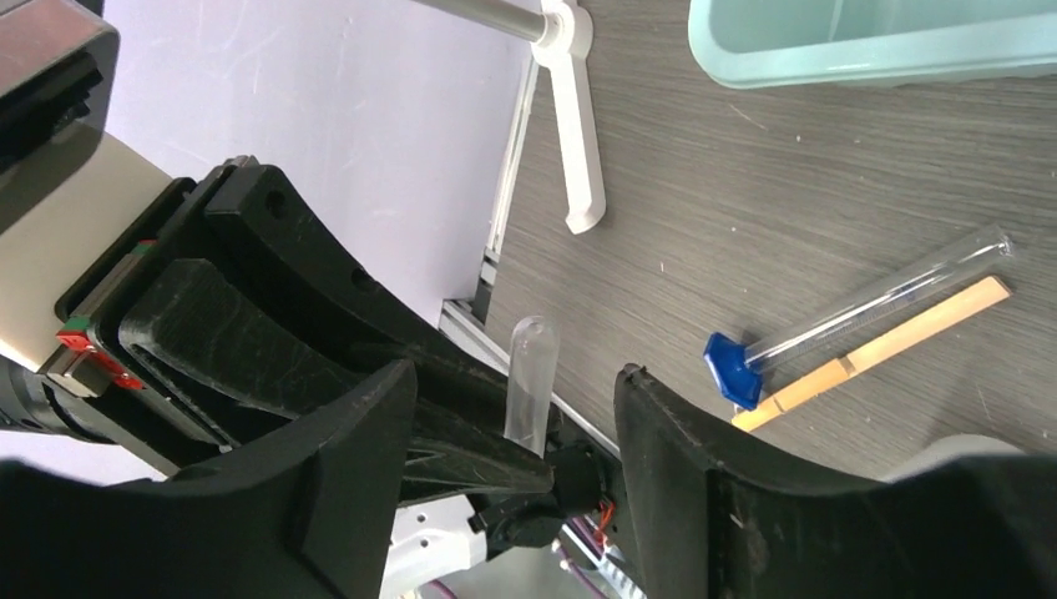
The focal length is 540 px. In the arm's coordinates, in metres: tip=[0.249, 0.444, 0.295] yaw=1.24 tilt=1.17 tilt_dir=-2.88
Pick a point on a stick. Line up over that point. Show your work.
Stick: pixel (985, 292)
Spot straight below the gripper: (880, 334)
Error right in the picture ≈ 0.048 m
Error up in the picture ≈ 0.024 m
Picture right, in the arm's axes = (cos(yaw), sin(yaw)) = (cos(1.24), sin(1.24)) = (0.325, 0.946)
Picture up, in the arm's axes = (-sin(yaw), cos(yaw)) = (-0.946, 0.325)
Move = error right × picture right + error up × picture up = 0.048 × (0.325, 0.946) + 0.024 × (-0.946, 0.325) = (-0.007, 0.053) m
New position = tip + move = (0.249, 0.444) + (-0.007, 0.053) = (0.242, 0.497) m
Length of the move = √((-0.007)² + 0.053²) = 0.053 m
Lined up already (within 0.02 m)? 0.053 ≥ 0.02, so no
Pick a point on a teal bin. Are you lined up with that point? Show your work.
Teal bin: pixel (915, 43)
Spot straight below the gripper: (880, 334)
Error right in the picture ≈ 0.057 m
Error up in the picture ≈ 0.107 m
Picture right, in the arm's axes = (cos(yaw), sin(yaw)) = (cos(1.24), sin(1.24)) = (0.325, 0.946)
Picture up, in the arm's axes = (-sin(yaw), cos(yaw)) = (-0.946, 0.325)
Move = error right × picture right + error up × picture up = 0.057 × (0.325, 0.946) + 0.107 × (-0.946, 0.325) = (-0.083, 0.089) m
New position = tip + move = (0.249, 0.444) + (-0.083, 0.089) = (0.166, 0.533) m
Length of the move = √((-0.083)² + 0.089²) = 0.122 m
Lined up (within 0.02 m)? 0.122 ≥ 0.02, so no
